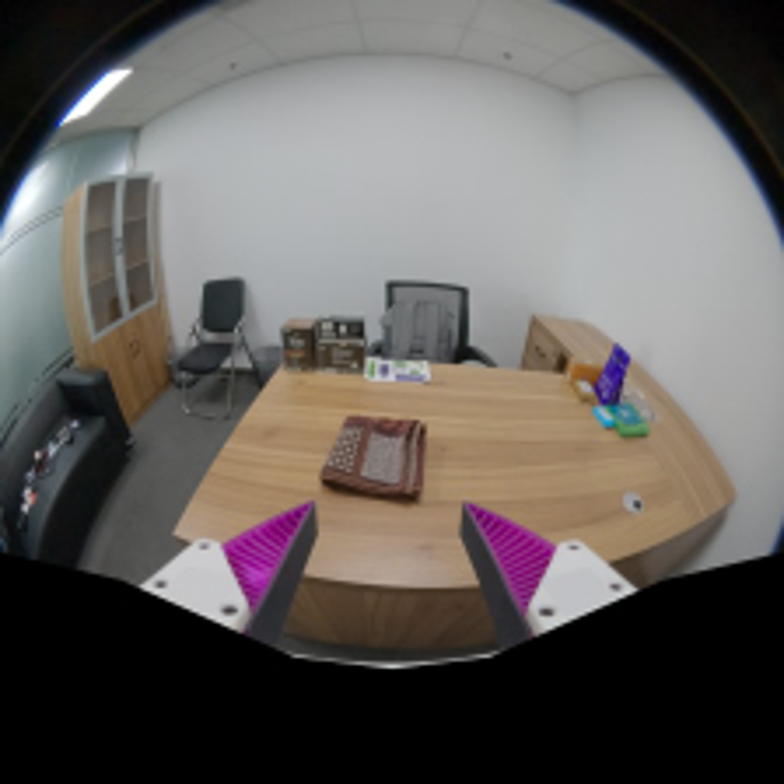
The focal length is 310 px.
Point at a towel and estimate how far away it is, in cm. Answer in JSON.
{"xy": [369, 456], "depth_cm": 57.4}
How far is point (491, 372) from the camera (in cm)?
97.1
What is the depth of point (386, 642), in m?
0.698
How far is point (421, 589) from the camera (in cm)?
39.0
